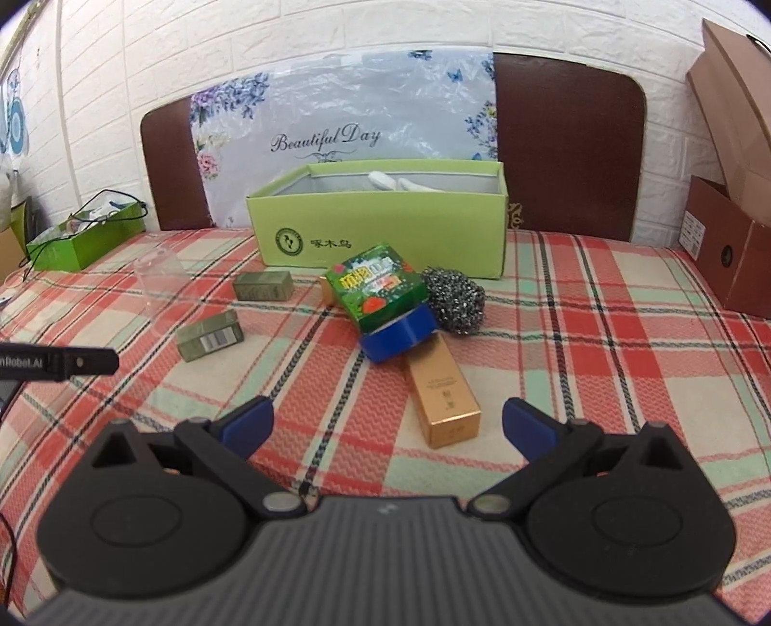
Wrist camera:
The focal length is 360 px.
In this photo, the way the brown board at x=571, y=123 must go, left or right, to reach the green packet at x=376, y=285 is left.
Which way the brown board at x=571, y=123 moves to reach the gold carton at x=448, y=407, left or right in the image: left.
Along the image's vertical axis, the gold carton at x=448, y=407 is displaced from the brown board at x=571, y=123 in this direction: down.
In distance from the camera, the brown board at x=571, y=123 compared with the gold carton at x=448, y=407 is farther.
